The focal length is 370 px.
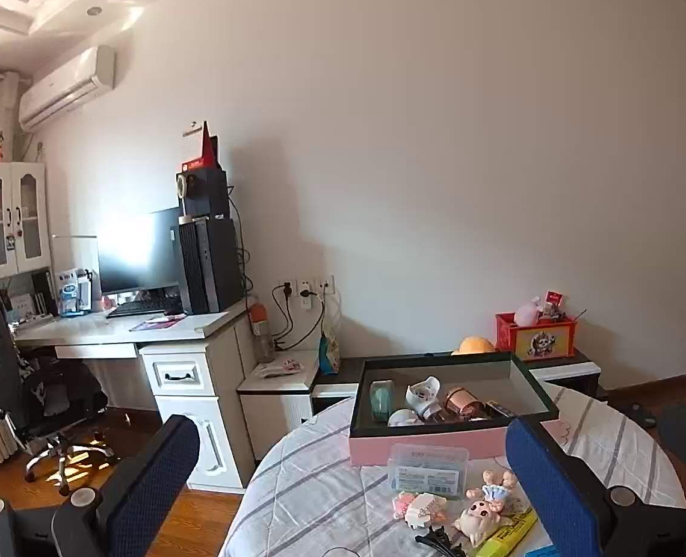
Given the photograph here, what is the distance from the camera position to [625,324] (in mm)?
1540

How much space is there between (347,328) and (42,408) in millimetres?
1539

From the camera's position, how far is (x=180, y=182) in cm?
138.6

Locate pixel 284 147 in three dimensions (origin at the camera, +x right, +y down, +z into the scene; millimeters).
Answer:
(-270, -615, 1639)

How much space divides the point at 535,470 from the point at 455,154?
1667 mm

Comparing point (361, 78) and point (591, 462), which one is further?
point (361, 78)

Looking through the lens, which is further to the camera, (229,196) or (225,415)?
(229,196)

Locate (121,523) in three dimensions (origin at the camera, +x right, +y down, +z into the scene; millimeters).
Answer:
(-50, 53, 58)

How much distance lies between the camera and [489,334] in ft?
5.359

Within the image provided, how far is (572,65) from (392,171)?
3.865 ft

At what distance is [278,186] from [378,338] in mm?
846

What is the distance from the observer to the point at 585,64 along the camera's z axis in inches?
55.32

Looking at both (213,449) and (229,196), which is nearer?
(213,449)

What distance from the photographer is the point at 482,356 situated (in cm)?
64.1

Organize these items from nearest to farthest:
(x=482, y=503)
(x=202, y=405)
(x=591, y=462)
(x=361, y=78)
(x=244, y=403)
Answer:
(x=482, y=503)
(x=591, y=462)
(x=202, y=405)
(x=244, y=403)
(x=361, y=78)

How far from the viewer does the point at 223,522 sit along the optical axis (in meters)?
1.148

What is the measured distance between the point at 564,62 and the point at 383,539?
6.896 ft

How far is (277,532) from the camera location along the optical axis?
1.073 ft

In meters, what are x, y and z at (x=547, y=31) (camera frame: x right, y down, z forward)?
(1.053, -1.336, 1.410)

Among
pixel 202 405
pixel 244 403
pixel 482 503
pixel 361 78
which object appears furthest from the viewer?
pixel 361 78

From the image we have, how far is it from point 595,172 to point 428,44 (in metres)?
1.023

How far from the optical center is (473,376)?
643mm

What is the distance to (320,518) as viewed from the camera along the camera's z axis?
0.347m
